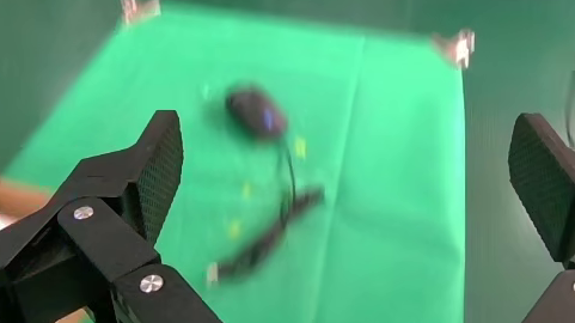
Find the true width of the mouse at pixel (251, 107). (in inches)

2.2 in

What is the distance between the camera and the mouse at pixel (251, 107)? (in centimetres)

67.9 cm

